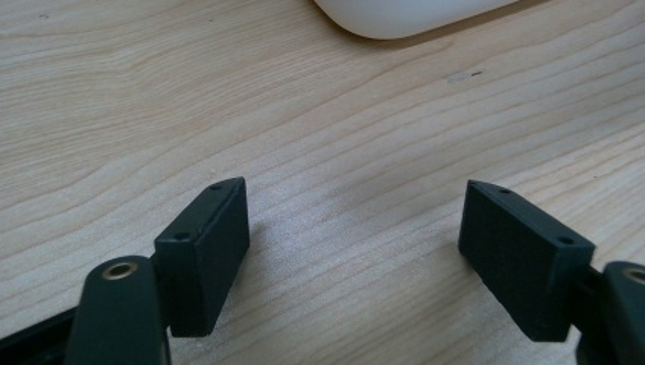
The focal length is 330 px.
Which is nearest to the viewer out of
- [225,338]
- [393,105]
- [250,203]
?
[225,338]

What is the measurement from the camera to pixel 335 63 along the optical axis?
14.7 centimetres

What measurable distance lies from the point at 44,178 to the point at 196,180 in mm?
55

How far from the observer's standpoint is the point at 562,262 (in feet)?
0.203

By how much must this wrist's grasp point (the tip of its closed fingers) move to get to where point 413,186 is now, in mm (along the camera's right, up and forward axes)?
(23, 6, 5)

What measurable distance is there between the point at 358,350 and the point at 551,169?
9.6 cm

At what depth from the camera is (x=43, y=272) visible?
10.3cm

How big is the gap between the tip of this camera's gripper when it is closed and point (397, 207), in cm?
1.6

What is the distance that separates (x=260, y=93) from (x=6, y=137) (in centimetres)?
9.9

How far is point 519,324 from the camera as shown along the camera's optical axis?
0.072 metres

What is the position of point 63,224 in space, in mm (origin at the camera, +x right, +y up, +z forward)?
(-87, -14, 110)

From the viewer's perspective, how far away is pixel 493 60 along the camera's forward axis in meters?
0.149

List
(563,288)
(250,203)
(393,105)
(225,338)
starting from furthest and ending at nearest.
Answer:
(393,105)
(250,203)
(225,338)
(563,288)

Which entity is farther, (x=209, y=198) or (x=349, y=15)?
(x=349, y=15)

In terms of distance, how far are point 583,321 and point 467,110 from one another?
9.3 centimetres

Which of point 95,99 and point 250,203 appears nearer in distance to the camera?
point 250,203

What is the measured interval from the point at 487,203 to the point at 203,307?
0.224 feet

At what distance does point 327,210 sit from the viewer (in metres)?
0.114

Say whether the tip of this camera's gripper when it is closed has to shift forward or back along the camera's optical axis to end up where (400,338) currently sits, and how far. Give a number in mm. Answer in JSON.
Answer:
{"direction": "back", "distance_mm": 19}

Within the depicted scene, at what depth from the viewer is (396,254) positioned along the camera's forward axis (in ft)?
0.349

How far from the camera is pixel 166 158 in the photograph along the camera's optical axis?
12.3 centimetres

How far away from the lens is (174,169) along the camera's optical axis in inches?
4.75

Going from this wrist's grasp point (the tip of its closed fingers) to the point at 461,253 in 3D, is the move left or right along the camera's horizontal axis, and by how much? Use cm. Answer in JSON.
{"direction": "right", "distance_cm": 3.5}

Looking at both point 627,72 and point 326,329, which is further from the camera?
point 627,72

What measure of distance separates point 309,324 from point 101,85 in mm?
130

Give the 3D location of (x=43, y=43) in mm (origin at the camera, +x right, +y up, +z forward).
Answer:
(-129, 65, 152)

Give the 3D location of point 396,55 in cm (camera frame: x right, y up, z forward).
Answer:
(3.3, 5.8, 15.0)
